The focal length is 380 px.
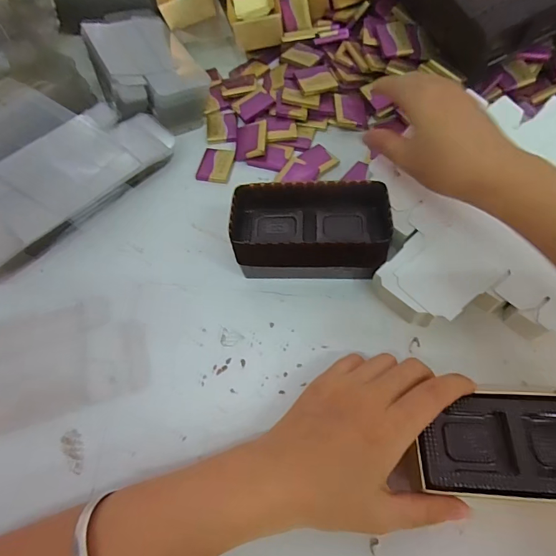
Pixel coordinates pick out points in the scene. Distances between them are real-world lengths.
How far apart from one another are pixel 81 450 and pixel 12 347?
0.102m

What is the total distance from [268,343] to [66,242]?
0.625 ft

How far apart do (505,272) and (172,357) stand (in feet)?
0.831

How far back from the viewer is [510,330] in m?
0.278

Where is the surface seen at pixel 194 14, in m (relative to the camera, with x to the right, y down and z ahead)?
(-0.089, -0.284, 0.410)

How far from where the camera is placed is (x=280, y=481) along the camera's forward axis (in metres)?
0.204

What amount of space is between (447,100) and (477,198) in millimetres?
66

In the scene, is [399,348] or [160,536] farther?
[399,348]

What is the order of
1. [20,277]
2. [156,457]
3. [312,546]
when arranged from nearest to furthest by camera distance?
[312,546], [156,457], [20,277]

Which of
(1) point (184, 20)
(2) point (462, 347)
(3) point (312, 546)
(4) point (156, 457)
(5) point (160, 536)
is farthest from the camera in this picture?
(1) point (184, 20)

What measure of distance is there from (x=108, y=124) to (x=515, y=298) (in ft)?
1.225

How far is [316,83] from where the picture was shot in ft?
1.293

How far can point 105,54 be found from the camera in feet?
1.252

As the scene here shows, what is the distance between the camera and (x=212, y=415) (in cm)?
26.5

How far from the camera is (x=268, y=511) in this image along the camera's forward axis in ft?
0.646

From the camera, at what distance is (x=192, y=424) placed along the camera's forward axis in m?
0.262

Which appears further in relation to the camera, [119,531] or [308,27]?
[308,27]

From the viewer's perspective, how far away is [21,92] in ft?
1.168

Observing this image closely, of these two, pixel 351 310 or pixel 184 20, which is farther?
pixel 184 20

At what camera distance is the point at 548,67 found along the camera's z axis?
389 mm

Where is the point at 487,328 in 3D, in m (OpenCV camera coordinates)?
(0.155, 0.037, 0.282)

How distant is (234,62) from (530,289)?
1.345 ft

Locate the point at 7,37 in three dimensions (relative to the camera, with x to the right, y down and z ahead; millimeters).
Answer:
(-275, -245, 389)
